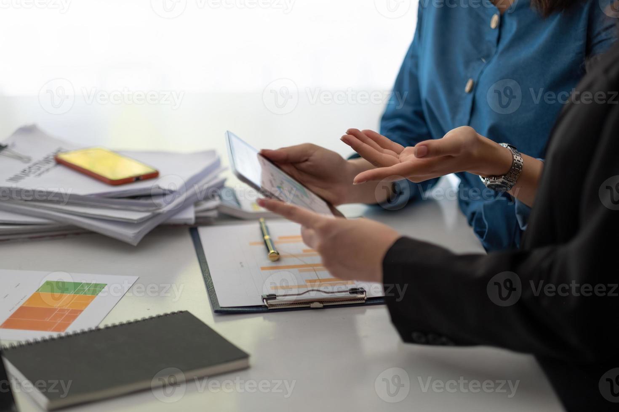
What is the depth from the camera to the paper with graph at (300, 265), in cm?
173.6
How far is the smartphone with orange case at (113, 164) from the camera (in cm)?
191.0
